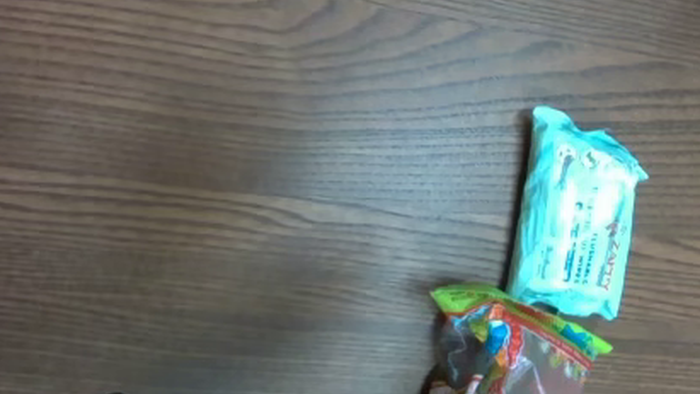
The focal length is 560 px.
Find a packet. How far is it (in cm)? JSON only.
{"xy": [585, 173], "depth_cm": 33.6}
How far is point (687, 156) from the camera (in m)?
0.385
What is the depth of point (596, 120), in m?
0.370
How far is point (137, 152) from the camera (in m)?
0.315
